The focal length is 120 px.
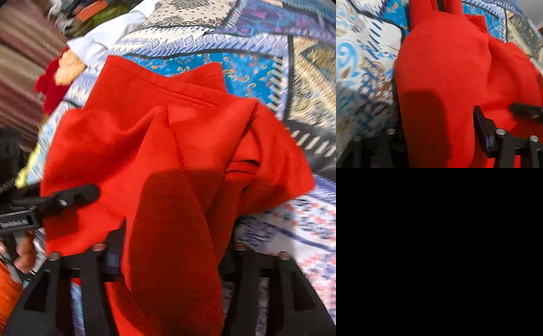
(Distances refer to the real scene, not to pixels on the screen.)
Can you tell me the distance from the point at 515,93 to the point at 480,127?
0.08 m

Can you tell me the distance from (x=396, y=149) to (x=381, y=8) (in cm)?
15.9

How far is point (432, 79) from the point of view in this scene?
90 mm

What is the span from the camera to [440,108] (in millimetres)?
85

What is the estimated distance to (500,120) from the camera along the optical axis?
0.368 feet

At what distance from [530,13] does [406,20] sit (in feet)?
7.16

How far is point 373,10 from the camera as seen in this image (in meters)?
0.11

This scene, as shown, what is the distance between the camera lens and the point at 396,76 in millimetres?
102

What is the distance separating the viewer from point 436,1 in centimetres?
11.6

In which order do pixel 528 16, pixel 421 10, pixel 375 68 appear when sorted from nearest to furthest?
1. pixel 375 68
2. pixel 421 10
3. pixel 528 16

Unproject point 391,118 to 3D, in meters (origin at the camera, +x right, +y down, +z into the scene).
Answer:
(-0.044, 0.031, 0.099)

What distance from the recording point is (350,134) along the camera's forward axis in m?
0.07

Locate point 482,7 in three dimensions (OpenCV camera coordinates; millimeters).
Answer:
(100, -178, 227)

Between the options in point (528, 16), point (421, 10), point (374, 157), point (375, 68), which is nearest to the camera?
point (374, 157)

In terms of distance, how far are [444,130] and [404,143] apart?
0.103 feet

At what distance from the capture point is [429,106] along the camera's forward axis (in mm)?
86

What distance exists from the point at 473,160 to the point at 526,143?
0.146 feet

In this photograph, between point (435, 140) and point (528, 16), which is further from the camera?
point (528, 16)

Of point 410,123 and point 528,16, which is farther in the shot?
point 528,16

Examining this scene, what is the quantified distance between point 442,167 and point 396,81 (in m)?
0.08

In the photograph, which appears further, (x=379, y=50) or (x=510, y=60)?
(x=510, y=60)

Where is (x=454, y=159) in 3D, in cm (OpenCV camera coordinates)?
(1.0, 5.5, 7.3)

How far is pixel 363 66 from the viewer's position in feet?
0.28
